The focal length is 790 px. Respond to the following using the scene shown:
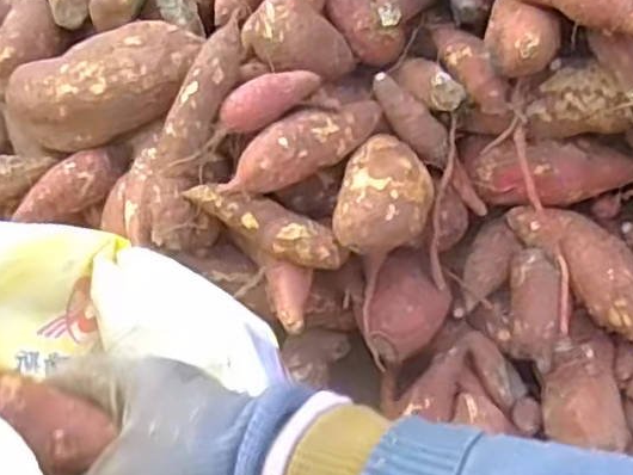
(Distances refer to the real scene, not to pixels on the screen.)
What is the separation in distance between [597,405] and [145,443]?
439 mm

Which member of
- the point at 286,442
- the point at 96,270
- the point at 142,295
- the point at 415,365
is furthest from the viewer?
the point at 415,365

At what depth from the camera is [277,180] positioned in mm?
593

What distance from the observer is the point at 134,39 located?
63.1 centimetres

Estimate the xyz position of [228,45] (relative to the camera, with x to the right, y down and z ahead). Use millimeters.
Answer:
(-67, -147, 597)

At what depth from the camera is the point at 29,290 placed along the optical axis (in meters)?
0.583

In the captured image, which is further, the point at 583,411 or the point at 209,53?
the point at 583,411

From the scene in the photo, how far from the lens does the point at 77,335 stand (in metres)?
0.644

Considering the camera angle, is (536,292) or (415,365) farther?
(415,365)

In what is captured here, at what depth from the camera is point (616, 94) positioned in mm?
588

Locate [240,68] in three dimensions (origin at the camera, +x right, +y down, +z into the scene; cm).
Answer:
(-5.9, -13.2, 60.8)

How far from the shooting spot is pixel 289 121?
1.955 ft

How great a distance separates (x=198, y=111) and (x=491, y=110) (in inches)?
9.33

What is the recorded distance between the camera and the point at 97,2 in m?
0.672

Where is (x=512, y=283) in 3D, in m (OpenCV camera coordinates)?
(0.165, 0.038, 0.667)

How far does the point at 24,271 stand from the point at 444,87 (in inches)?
13.79

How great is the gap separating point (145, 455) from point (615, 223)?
488mm

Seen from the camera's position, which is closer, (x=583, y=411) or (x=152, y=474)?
(x=152, y=474)

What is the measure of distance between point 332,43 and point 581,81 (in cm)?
19.2

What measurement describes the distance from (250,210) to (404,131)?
0.469ft

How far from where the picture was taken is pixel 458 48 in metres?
0.619

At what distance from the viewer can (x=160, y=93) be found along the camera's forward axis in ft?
2.081

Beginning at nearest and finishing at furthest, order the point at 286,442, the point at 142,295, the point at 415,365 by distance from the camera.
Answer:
1. the point at 286,442
2. the point at 142,295
3. the point at 415,365
